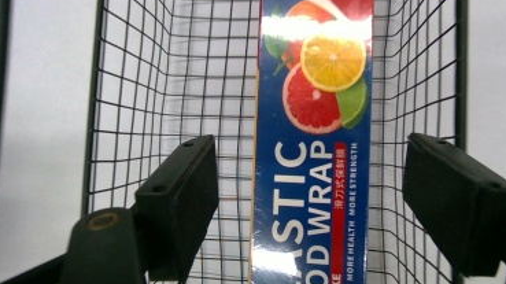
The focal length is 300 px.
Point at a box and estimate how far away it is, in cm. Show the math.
Position in the image: (311, 161)
Edges: (255, 131), (369, 134)
Size in the image = sqrt((369 - 255)**2 + (134 - 131)**2) = 114 px
Actual size ~ 5.0 cm
Distance = focal length * actual size / size in the image = 300 * 5.0 / 114 = 13.2 cm
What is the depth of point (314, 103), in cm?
13.1
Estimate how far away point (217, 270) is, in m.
0.191
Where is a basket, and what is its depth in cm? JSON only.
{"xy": [174, 88], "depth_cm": 19.9}
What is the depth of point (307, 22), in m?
0.132
